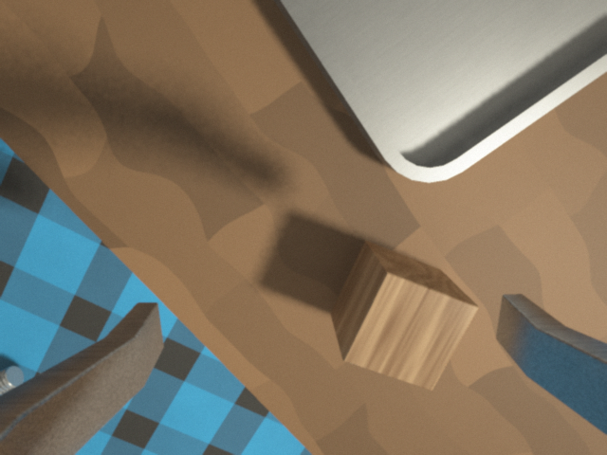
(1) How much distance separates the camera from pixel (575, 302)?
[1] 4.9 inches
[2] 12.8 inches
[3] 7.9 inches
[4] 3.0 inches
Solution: [3]
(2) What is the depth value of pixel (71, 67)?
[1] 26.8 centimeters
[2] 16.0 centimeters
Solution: [2]
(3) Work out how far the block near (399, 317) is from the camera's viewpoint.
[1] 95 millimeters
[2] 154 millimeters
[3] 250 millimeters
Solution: [2]
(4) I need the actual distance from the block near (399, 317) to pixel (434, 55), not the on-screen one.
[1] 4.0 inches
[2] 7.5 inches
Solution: [1]
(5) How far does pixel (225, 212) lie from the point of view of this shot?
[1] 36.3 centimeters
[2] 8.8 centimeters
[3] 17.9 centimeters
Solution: [3]
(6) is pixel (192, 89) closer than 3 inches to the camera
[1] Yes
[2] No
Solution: [2]
